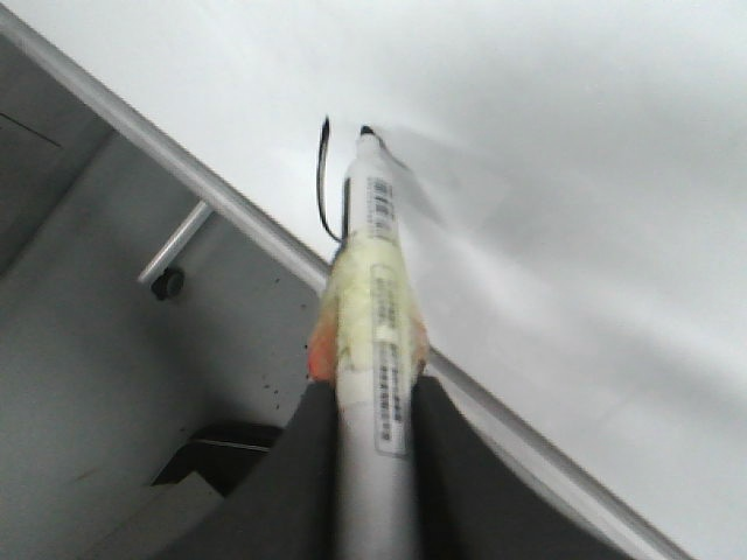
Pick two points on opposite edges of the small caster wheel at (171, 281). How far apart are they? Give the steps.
Real size ≈ 7.1 cm
Edge pixels: (156, 298), (181, 271)
Apparent size = √((181 - 156)² + (298 - 271)²) = 37 px
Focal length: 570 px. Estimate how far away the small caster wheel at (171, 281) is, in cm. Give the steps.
Depth = focal length × real size / apparent size = 570 × 7.1 / 37 = 109.4 cm
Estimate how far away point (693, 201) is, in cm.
11.7
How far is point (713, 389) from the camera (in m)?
0.143
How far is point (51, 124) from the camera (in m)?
1.111
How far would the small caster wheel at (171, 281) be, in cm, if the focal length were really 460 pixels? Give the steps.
Depth = focal length × real size / apparent size = 460 × 7.1 / 37 = 88.3 cm
